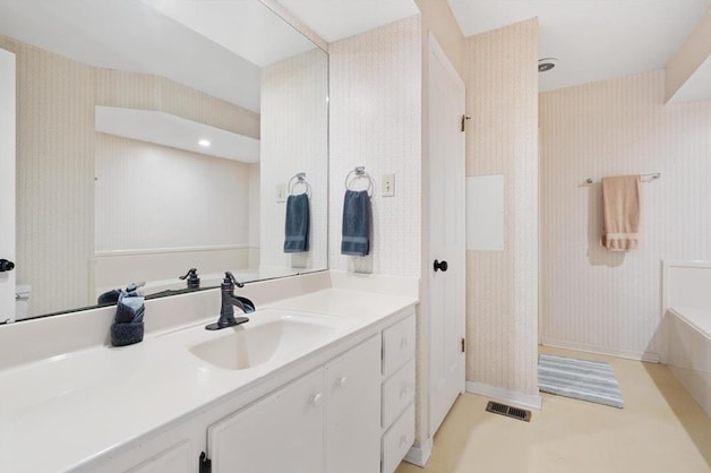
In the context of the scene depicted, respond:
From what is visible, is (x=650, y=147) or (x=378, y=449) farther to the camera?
(x=650, y=147)

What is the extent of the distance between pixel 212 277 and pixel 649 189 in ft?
11.7

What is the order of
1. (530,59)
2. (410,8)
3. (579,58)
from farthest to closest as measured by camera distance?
(579,58), (530,59), (410,8)

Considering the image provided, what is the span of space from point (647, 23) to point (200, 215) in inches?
120

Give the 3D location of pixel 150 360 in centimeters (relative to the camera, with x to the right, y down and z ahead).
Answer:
(-52, 31, 85)

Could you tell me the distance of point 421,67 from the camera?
1.64m

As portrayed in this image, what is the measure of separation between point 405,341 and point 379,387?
0.28 meters

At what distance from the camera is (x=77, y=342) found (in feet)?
3.00

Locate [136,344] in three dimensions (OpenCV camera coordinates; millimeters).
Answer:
(-633, 313, 973)

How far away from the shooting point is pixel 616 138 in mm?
3050

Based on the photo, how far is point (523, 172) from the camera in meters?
2.24

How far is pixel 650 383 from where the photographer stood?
2529 millimetres

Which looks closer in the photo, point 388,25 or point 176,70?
point 176,70

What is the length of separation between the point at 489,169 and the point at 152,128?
2029 mm

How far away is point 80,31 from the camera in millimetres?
986

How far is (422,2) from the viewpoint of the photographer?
1.65 m

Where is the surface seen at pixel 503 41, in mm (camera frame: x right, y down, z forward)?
(1007, -1330, 2297)

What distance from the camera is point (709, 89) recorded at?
2.56 m

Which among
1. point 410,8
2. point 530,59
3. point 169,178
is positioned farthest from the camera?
point 530,59

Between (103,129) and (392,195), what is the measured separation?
1186 mm

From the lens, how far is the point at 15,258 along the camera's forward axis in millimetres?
875

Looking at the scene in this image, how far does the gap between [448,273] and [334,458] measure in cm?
127
